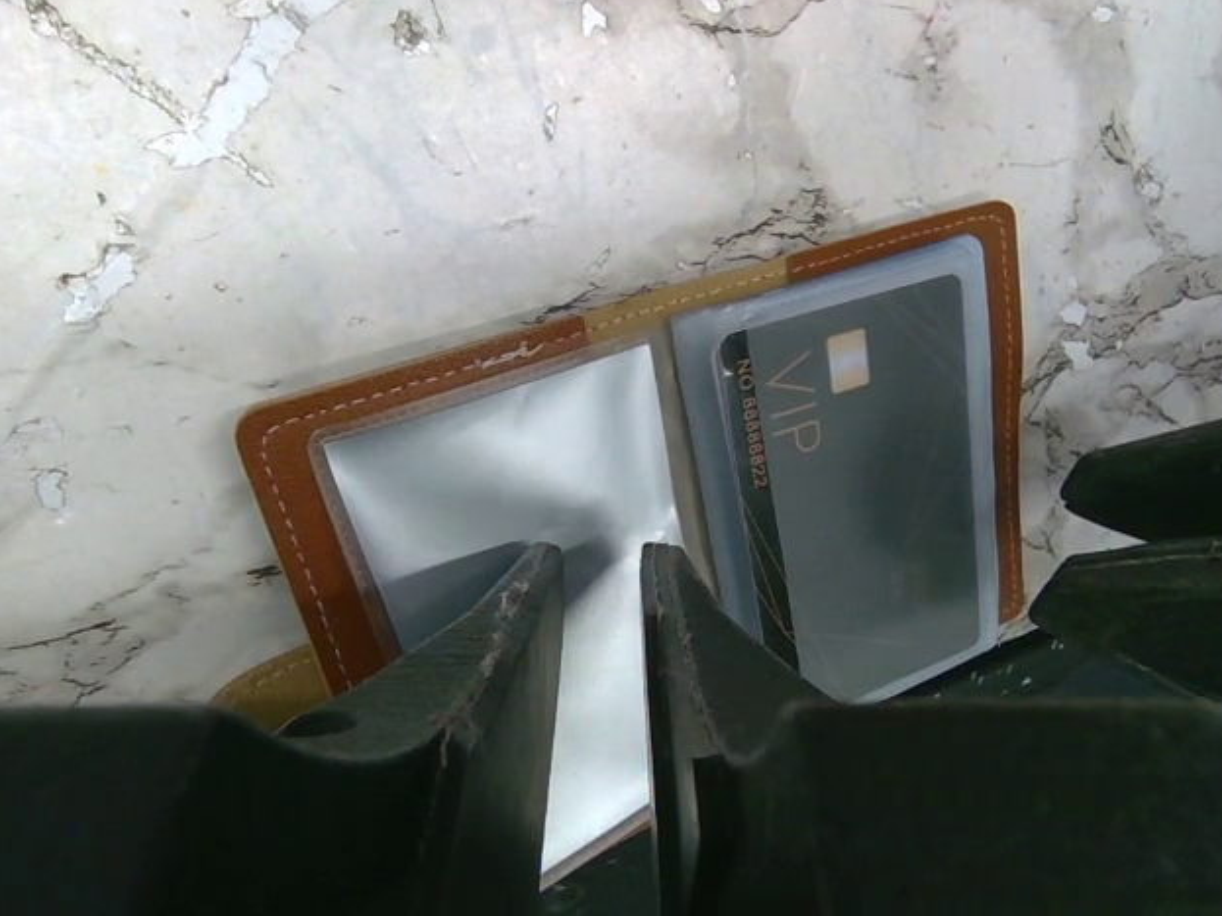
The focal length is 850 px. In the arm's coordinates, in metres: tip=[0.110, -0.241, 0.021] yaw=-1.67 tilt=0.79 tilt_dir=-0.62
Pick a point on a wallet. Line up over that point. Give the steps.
Wallet: at (758, 416)
Where the gripper would land: (584, 546)
Offset right in the picture: about 0.031 m
Offset up in the picture: about 0.023 m
Picture right, in the arm's axes = (cos(yaw), sin(yaw)) = (cos(-1.67), sin(-1.67)) = (-0.099, -0.995)
Picture up, in the arm's axes = (-sin(yaw), cos(yaw)) = (0.995, -0.099)
Move = offset right * picture right + offset up * picture up = 0.031 * (-0.099, -0.995) + 0.023 * (0.995, -0.099) = (0.020, -0.033) m
Target = tip + move = (0.110, -0.241) + (0.020, -0.033) = (0.130, -0.274) m
Distance to move = sqrt(0.020^2 + (-0.033)^2) = 0.039 m
Lined up already (within 0.02 m)? 0.039 >= 0.02, so no
